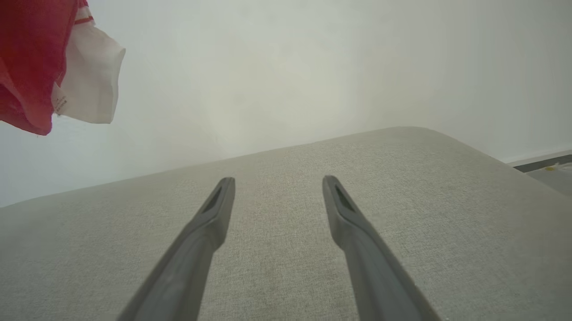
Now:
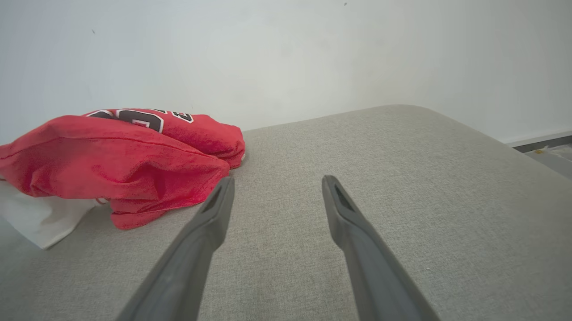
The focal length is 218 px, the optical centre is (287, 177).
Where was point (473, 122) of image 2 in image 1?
[478, 138]
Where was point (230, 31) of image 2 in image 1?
[235, 50]
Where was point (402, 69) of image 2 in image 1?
[405, 86]
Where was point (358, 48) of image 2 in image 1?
[361, 66]
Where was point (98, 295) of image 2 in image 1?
out of view
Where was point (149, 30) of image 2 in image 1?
[157, 49]
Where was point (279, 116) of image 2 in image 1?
[283, 131]
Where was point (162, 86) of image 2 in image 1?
[168, 103]
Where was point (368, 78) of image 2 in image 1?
[372, 95]
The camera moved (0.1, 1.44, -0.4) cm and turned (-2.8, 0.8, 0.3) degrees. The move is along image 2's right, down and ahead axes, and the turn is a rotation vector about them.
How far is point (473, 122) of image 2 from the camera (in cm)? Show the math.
Same point in image 1: (478, 138)
Lens distortion: too large to triangulate
Estimated depth ~ 66.7 cm
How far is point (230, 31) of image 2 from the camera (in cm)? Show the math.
Same point in image 1: (235, 50)
Lens distortion: small
Without the rotation = (235, 50) rotated by (2.8, -0.8, -0.3) degrees = (229, 35)
Shift in y = 35 - 31 = 4 px, too small to triangulate
Estimated depth ~ 50.4 cm
